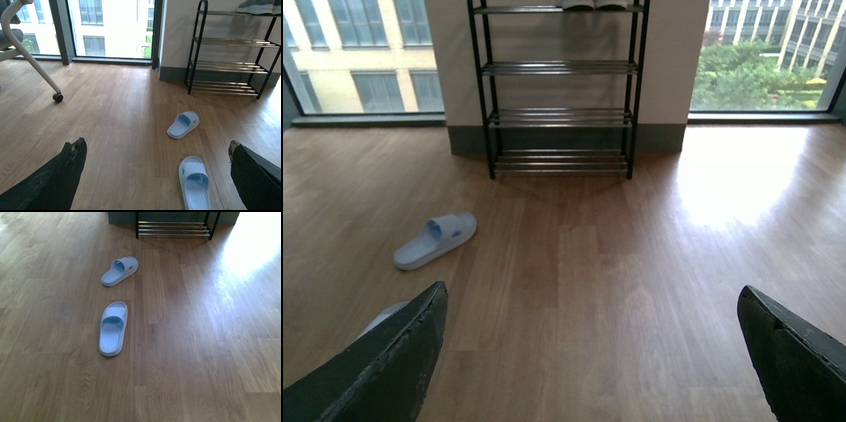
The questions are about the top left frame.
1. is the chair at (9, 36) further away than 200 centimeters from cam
No
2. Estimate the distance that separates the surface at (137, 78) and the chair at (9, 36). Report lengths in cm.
85.7 centimeters
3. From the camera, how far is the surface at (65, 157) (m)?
0.080 meters
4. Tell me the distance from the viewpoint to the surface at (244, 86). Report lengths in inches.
51.2 inches
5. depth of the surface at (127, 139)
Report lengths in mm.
813 millimeters
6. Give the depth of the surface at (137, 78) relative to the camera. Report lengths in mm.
1422 millimeters
